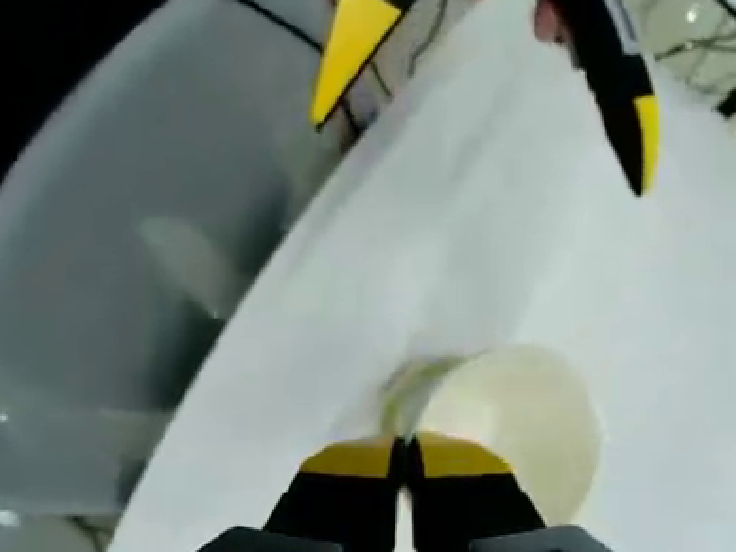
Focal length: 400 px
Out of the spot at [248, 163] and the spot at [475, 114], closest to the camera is the spot at [248, 163].
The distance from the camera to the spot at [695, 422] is 0.269 metres.
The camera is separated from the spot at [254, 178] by 0.279 metres.
